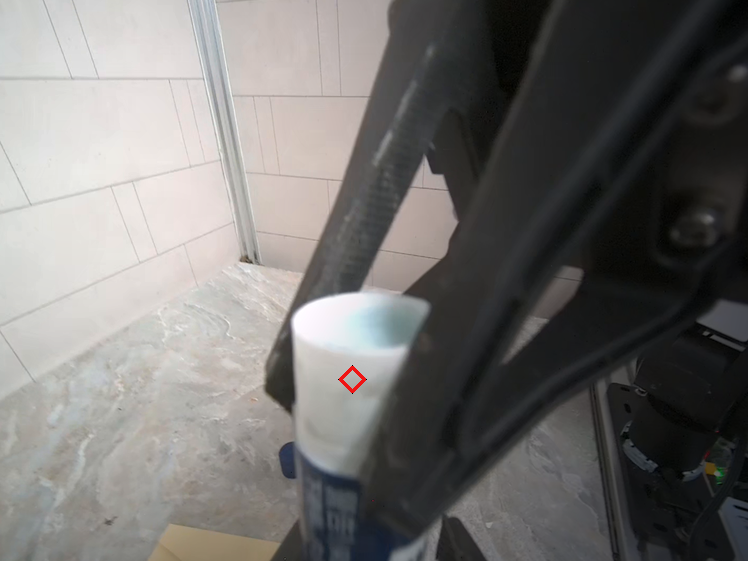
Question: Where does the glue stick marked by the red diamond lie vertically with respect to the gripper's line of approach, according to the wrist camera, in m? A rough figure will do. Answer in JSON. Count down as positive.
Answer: {"down_m": -0.06}

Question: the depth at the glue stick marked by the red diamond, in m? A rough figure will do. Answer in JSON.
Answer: {"value_m": 0.05}

